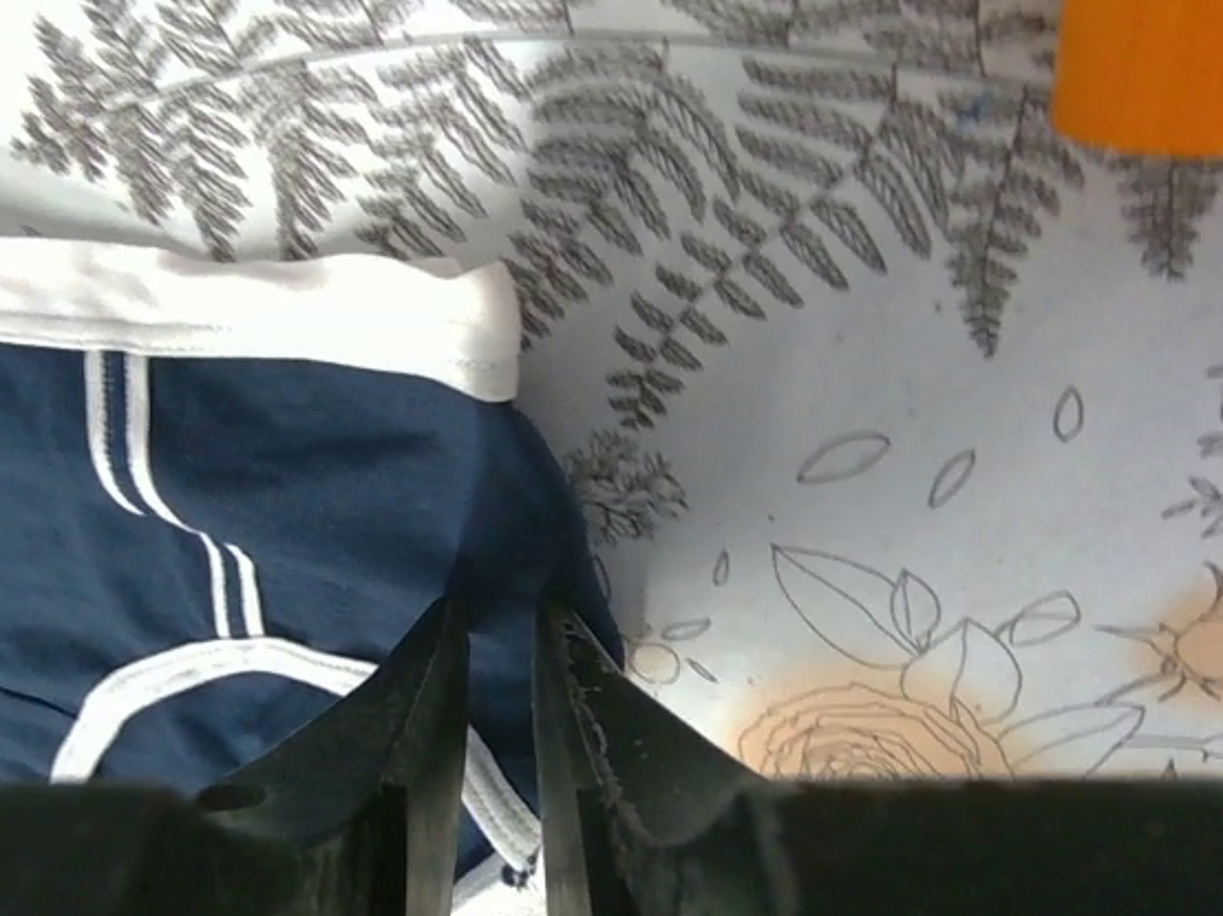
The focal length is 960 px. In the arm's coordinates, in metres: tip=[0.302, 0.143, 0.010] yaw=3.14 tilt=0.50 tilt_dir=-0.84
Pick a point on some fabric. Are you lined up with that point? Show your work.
Fabric: at (932, 341)
Where the gripper would land: (498, 618)
Offset right in the image ≈ 0.054 m
Offset up in the image ≈ 0.050 m
Image right, in the arm's axes = (cos(yaw), sin(yaw)) = (cos(3.14), sin(3.14)) = (-1.000, 0.002)
Image up, in the arm's axes = (-sin(yaw), cos(yaw)) = (-0.002, -1.000)
Move = offset right * image right + offset up * image up = 0.054 * (-1.000, 0.002) + 0.050 * (-0.002, -1.000) = (-0.054, -0.050) m
Target = tip + move = (0.302, 0.143) + (-0.054, -0.050) = (0.248, 0.093) m
Length of the move = sqrt((-0.054)^2 + (-0.050)^2) = 0.074 m
Lined up (within 0.02 m)? 0.074 >= 0.02, so no
